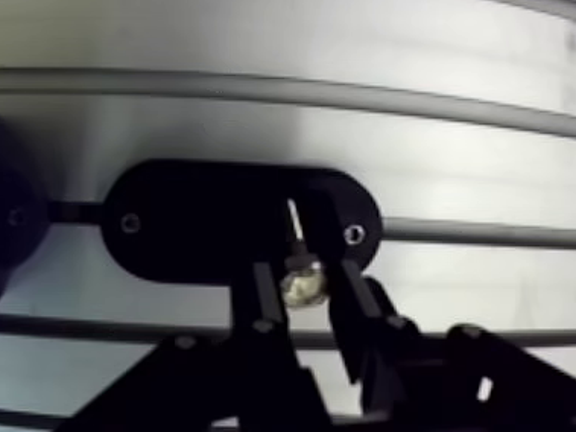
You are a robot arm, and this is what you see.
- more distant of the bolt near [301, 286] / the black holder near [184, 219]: The black holder.
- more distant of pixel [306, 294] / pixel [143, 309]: Pixel [143, 309].
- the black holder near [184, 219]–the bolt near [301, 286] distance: 2 in.
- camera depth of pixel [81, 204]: 8 in.
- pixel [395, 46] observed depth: 8 in.
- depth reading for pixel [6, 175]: 8 in.
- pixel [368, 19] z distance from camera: 8 in.
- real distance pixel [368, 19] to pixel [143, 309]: 6 in.
